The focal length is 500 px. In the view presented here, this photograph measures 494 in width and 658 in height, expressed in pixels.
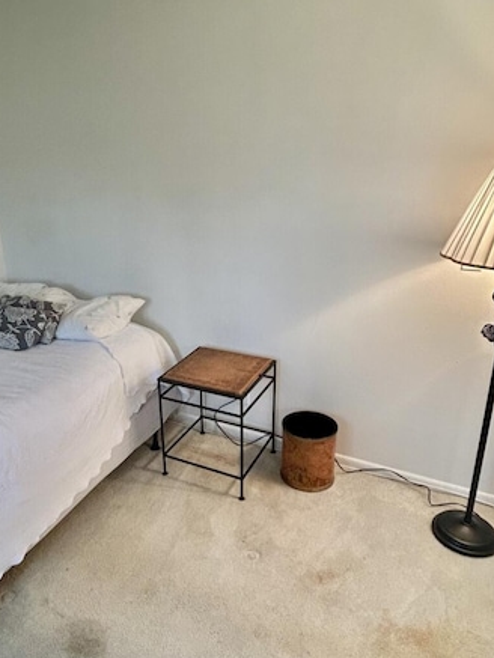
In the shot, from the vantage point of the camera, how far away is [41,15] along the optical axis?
8.09ft

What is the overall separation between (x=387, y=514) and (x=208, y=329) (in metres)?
1.19

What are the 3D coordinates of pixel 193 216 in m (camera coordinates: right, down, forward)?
(-0.29, -0.56, 2.50)

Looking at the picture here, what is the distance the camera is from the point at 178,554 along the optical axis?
77.4 inches

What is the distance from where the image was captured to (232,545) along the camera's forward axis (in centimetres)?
204

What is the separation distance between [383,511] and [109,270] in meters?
1.82

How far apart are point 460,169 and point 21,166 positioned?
226cm

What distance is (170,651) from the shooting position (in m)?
1.59

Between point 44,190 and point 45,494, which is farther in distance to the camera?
point 44,190

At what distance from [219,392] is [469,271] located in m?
1.10

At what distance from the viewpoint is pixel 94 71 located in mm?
2454

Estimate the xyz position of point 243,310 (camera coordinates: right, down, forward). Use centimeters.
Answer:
(-4, -9, 256)

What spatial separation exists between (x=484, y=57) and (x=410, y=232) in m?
0.64

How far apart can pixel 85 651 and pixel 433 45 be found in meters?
2.43

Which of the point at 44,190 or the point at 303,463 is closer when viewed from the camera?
the point at 303,463

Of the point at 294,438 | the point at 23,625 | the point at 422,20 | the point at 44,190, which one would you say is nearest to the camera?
the point at 23,625

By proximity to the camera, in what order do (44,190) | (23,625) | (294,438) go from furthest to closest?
(44,190) > (294,438) > (23,625)

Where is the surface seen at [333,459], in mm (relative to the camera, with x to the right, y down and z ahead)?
(373, 608, 2429)

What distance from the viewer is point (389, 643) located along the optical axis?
5.54ft

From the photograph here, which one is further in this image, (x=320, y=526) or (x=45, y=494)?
(x=320, y=526)

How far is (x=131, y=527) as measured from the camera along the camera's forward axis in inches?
82.1

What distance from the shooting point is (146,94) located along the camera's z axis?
2401 millimetres

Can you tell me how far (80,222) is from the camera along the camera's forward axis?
274 cm
